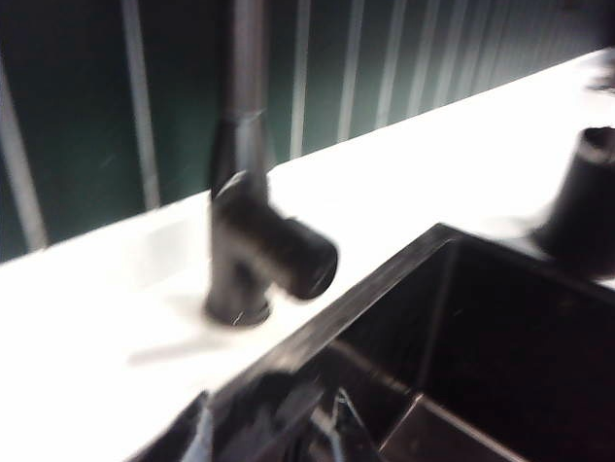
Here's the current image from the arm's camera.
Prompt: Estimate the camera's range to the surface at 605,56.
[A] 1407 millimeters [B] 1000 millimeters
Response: A

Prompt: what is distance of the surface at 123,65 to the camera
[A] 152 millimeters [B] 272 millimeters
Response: B

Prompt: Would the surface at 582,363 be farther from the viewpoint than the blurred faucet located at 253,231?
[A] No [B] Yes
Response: B

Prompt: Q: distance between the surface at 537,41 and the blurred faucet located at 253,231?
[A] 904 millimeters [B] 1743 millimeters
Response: A

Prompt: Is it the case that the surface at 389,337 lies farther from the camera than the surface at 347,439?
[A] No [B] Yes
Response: B

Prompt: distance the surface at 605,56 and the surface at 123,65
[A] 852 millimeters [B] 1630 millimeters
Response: B

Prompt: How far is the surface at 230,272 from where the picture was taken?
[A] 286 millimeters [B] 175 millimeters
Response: A

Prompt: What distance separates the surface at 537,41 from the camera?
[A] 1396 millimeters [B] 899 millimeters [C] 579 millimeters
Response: B

